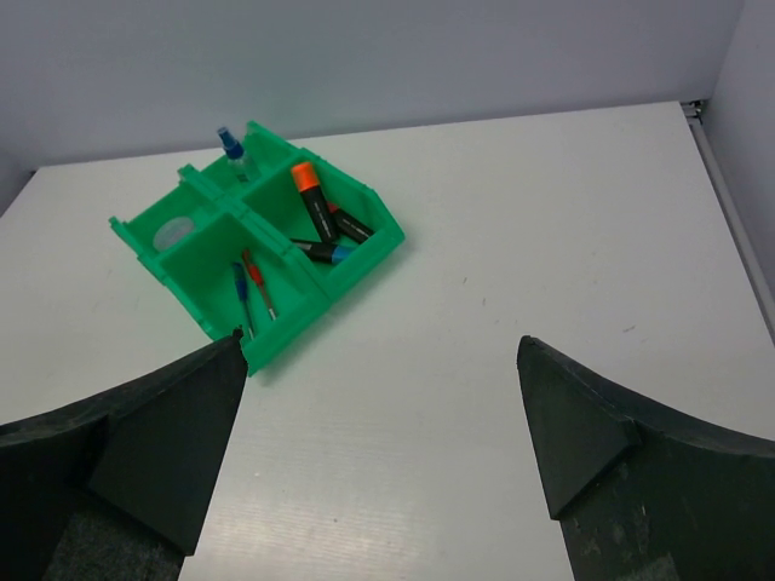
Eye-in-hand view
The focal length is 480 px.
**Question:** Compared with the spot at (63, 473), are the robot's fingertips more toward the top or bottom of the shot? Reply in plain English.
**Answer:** The robot's fingertips are closer to the top edge than the spot at (63, 473).

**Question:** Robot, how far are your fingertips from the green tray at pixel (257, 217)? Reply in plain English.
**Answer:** The fingertips are 0.447 m from the green tray.

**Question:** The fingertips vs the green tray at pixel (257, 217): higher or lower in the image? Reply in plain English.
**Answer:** The fingertips are lower in the image.

